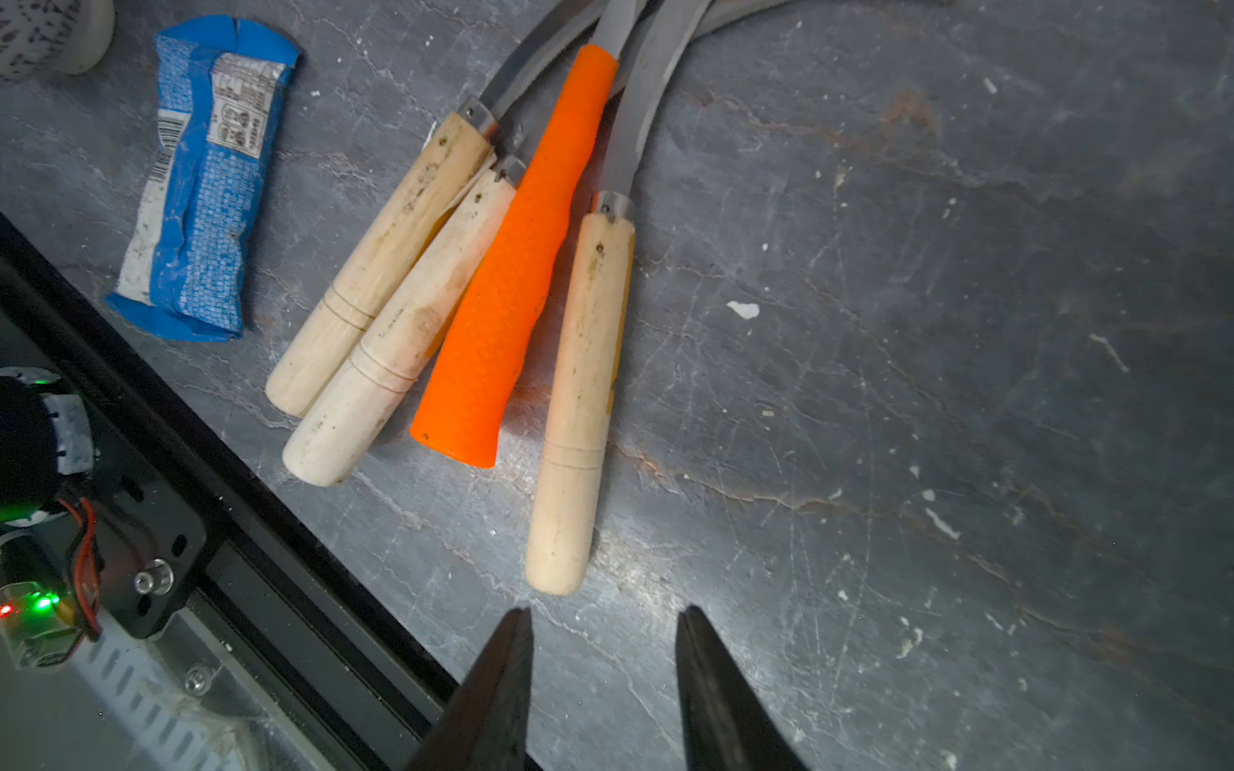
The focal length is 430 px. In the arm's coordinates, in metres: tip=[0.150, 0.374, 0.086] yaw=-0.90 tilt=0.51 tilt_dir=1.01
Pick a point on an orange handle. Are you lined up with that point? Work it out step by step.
Orange handle: at (456, 424)
Where the gripper would land: (644, 526)
Offset right in the picture ≈ -0.060 m
Offset up in the picture ≈ 0.039 m
Picture right, in the arm's axes = (cos(yaw), sin(yaw)) = (cos(-0.90), sin(-0.90)) = (0.622, -0.783)
Picture up, in the arm's axes = (-sin(yaw), cos(yaw)) = (0.783, 0.622)
Move = offset right · picture right + offset up · picture up = -0.060 · (0.622, -0.783) + 0.039 · (0.783, 0.622) = (-0.007, 0.071) m
Target = tip + move = (0.150, 0.374) + (-0.007, 0.071) = (0.143, 0.445) m
Distance to move = √((-0.007)² + 0.071²) = 0.071 m
Lined up (within 0.02 m)? 0.071 ≥ 0.02, so no
